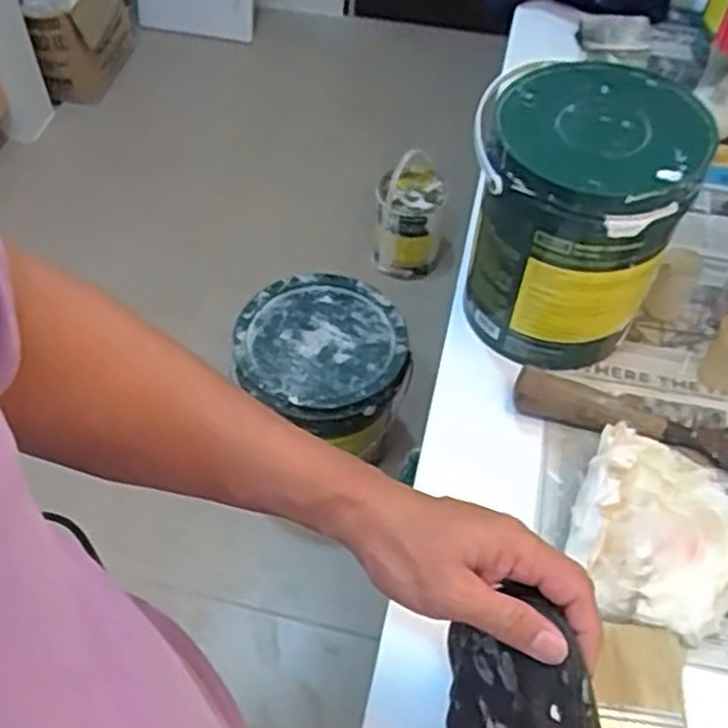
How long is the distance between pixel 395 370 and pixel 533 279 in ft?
2.114

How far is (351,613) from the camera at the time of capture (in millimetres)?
1352

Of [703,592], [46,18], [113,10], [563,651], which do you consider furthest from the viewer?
[113,10]

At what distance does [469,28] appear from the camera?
209.5 centimetres

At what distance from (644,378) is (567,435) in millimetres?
101

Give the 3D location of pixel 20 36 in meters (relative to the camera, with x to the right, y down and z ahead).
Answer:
(-0.767, -0.730, 1.807)

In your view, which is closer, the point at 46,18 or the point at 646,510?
the point at 646,510

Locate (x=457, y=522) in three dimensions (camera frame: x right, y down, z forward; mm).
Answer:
(51, 86, 433)

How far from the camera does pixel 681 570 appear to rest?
23.78 inches

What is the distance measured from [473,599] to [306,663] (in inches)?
39.33

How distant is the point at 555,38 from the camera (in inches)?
42.48

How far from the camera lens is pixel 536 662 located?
1.384ft

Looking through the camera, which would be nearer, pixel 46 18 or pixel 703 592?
pixel 703 592

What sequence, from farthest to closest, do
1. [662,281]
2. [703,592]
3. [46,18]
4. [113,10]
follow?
[113,10] > [46,18] > [662,281] > [703,592]

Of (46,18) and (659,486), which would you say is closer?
(659,486)

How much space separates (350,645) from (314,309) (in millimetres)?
573

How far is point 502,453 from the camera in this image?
0.715 m

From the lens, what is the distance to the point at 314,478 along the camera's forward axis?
441 millimetres

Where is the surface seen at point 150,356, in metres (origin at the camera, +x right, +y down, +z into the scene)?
(-0.116, -0.004, 0.430)

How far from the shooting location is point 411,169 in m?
1.733

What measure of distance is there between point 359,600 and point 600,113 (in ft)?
3.112

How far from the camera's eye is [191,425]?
1.426 ft

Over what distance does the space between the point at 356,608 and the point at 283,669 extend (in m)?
0.160
